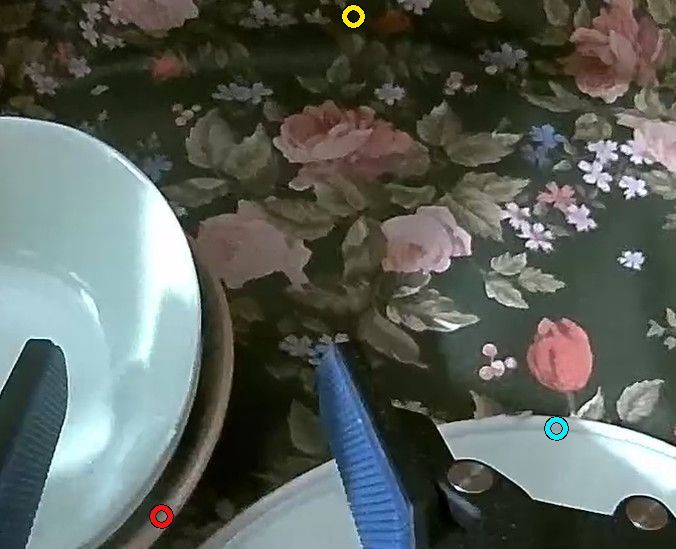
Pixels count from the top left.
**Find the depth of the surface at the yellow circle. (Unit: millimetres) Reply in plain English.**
273 millimetres.

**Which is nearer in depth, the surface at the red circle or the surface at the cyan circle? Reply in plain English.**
The closer one is the surface at the red circle.

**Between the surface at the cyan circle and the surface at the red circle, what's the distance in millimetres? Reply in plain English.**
The distance is about 102 millimetres.

